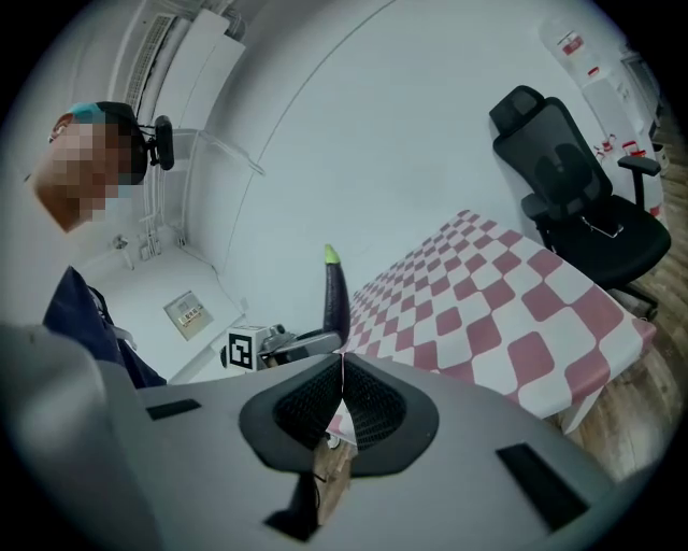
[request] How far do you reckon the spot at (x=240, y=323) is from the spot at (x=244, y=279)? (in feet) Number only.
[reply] 2.3
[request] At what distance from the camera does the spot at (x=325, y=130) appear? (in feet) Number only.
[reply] 2.8
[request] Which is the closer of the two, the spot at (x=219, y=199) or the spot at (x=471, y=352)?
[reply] spot at (x=471, y=352)
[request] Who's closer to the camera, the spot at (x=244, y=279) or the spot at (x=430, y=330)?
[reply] spot at (x=430, y=330)
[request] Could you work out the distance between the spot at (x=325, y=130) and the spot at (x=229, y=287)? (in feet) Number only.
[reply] 7.6
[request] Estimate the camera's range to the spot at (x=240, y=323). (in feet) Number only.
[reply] 6.7
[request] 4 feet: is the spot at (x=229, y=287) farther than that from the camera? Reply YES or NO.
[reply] YES
